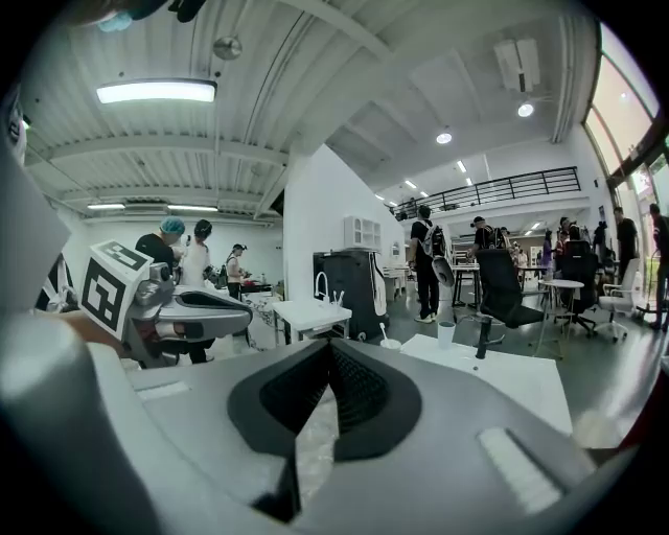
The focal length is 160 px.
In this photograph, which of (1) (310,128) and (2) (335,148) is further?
(2) (335,148)

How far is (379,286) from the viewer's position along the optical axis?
181.5 centimetres

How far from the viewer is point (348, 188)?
3273 millimetres

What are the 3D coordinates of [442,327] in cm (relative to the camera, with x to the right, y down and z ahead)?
(50.2, 29.1, 59.7)

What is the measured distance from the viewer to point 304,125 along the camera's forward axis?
1.594 m

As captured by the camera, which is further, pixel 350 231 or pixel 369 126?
pixel 369 126

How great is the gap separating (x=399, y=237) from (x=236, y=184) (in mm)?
4431

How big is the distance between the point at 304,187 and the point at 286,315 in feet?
4.891

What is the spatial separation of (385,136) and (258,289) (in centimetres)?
627.0

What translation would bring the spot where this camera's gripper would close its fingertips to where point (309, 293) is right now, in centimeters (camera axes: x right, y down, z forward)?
(-24.1, 29.9, 171.3)

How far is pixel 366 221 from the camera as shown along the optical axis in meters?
3.401

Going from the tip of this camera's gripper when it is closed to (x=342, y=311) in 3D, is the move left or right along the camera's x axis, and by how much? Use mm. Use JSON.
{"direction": "right", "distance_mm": 100}

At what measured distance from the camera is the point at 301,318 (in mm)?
1128

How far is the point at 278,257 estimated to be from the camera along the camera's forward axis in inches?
189.76

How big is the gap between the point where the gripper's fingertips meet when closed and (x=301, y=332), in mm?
1018

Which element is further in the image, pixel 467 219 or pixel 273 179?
pixel 467 219

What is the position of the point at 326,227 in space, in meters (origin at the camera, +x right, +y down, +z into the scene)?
(-0.082, -0.661, 2.865)

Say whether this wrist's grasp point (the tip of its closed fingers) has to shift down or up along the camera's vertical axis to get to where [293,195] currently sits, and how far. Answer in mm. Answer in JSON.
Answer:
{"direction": "up", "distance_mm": 876}

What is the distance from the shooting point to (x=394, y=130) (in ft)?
13.937

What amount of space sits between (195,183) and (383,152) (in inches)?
248.00

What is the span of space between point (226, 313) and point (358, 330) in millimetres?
1624

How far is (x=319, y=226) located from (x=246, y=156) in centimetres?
158.6

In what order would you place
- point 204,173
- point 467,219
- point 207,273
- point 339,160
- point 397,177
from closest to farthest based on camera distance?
1. point 207,273
2. point 204,173
3. point 339,160
4. point 467,219
5. point 397,177

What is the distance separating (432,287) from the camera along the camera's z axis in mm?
2070

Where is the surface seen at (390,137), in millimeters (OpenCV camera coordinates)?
(2139, -4537, 4620)

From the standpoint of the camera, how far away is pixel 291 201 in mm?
1846

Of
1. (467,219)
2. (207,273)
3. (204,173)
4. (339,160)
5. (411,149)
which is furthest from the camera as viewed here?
(411,149)
